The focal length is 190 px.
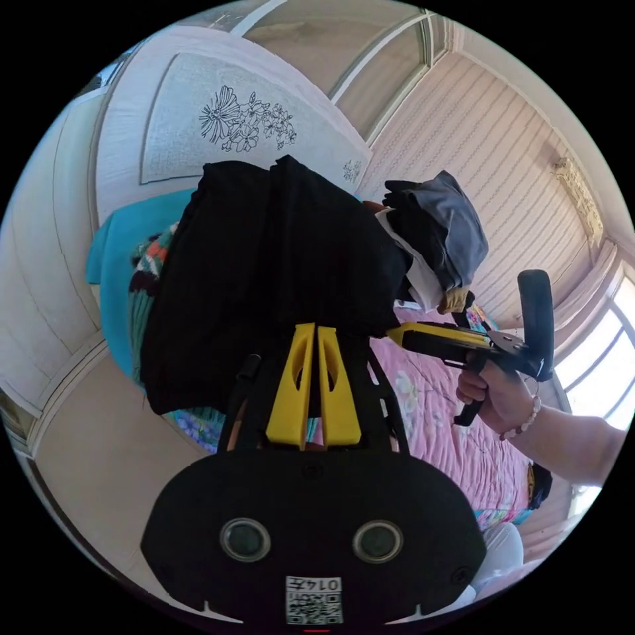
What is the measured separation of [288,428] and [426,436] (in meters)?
0.371

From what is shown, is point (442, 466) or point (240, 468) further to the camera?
point (442, 466)

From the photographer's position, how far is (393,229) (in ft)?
1.387

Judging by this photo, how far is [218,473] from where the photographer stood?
4.1cm

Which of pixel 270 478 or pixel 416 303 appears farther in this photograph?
pixel 416 303

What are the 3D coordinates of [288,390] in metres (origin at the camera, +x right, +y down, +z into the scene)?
(-0.014, 0.029, 0.077)

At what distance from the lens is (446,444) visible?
0.987 ft

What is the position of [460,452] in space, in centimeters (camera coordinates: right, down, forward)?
(33.6, 30.6, 30.5)

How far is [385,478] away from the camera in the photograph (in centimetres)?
4.2

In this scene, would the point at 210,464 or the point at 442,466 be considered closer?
the point at 210,464

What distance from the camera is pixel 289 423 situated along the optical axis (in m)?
0.064

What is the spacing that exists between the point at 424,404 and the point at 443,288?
0.263 metres

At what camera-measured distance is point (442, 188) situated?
1.016 feet

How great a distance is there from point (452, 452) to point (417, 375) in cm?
21.0

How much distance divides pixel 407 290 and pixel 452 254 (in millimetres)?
144

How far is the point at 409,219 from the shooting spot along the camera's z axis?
1.221 feet

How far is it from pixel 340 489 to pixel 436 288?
17.96 inches

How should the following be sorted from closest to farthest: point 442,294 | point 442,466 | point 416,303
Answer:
1. point 442,466
2. point 442,294
3. point 416,303

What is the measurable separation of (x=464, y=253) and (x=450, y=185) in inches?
7.41

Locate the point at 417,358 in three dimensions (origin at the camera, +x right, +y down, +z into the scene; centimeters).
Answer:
(23.3, 8.1, 40.8)

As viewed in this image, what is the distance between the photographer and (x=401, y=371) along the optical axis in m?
0.358

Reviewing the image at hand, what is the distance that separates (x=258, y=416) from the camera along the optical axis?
0.216ft

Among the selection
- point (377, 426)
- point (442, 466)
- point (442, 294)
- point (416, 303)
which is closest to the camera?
point (377, 426)
